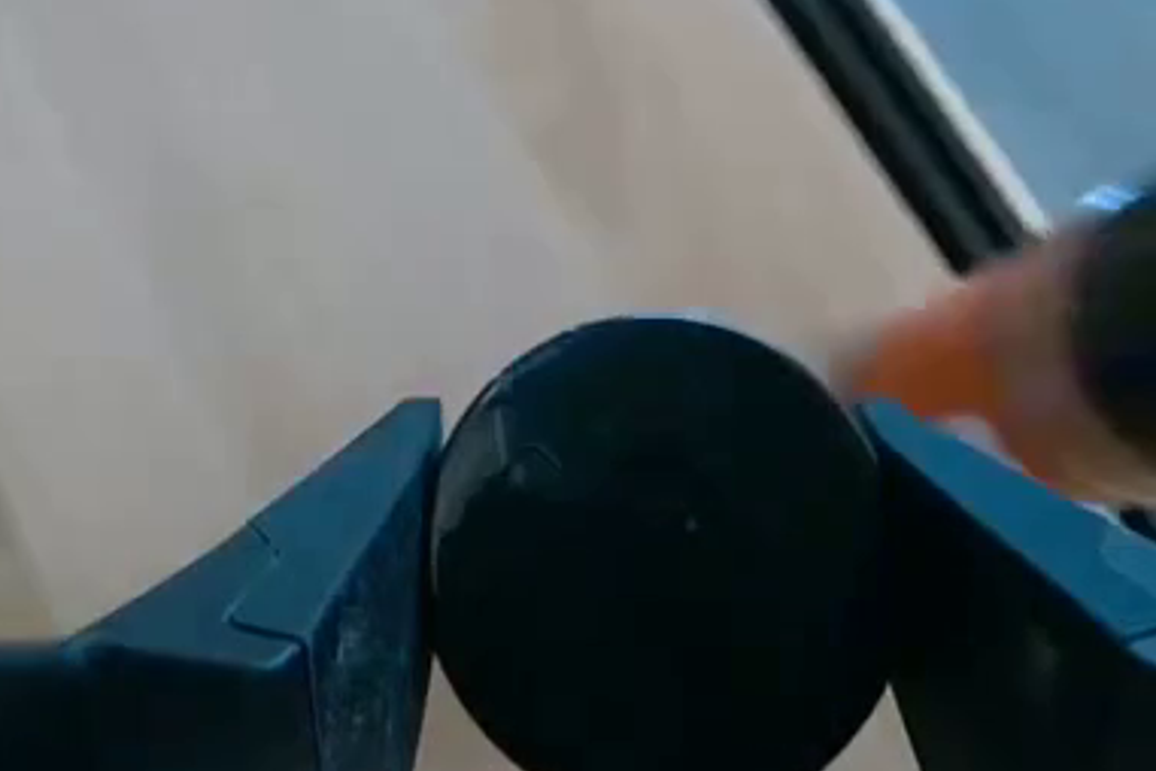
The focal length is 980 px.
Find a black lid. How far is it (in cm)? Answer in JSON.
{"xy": [653, 560], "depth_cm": 8.0}
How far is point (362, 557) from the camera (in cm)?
7.0
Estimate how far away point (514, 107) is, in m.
0.216
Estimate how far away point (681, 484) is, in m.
0.081
